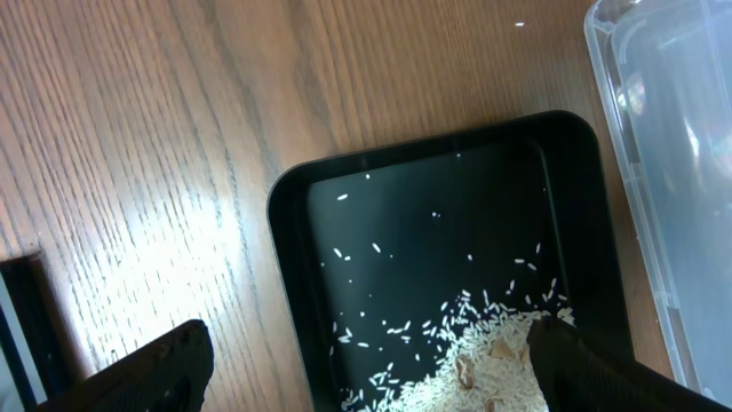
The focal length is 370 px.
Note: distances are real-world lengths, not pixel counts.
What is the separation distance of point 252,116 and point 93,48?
3.99 inches

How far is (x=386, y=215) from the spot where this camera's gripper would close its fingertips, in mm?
147

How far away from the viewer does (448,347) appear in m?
0.246

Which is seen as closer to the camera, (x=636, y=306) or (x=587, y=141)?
(x=587, y=141)

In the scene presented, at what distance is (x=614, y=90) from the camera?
250mm

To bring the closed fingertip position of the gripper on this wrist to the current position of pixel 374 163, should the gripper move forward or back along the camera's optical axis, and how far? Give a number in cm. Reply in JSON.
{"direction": "forward", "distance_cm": 12.9}

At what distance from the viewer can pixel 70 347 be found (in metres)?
0.230

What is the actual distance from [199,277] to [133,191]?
6.7 centimetres

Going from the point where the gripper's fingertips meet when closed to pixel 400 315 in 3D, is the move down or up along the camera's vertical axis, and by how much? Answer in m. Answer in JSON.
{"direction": "down", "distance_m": 0.037}

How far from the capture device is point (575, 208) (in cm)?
23.2

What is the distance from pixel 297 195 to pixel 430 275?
0.100 m

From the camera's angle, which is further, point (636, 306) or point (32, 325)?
point (636, 306)

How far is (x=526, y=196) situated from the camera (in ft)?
0.809

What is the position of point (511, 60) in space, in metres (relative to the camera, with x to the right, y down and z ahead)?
(0.094, -0.097, 0.245)

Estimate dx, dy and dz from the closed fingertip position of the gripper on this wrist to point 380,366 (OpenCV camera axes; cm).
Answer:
(0.8, 7.1, 14.9)

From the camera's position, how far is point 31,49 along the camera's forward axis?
0.717ft

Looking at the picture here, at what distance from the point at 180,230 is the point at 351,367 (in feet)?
0.462

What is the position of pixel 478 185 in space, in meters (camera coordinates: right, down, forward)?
(0.072, -0.014, 0.243)

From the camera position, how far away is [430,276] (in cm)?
24.3

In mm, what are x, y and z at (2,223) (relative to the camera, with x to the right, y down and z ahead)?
(-222, 10, 223)

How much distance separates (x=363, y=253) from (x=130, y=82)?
0.581 ft

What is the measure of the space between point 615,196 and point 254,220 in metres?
0.245

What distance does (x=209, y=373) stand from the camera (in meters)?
0.096

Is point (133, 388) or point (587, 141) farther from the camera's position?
point (587, 141)

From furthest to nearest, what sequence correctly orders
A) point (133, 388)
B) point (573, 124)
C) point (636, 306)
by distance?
point (636, 306)
point (573, 124)
point (133, 388)

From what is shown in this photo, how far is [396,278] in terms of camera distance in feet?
0.792

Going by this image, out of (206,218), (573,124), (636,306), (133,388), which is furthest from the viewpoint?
(636,306)
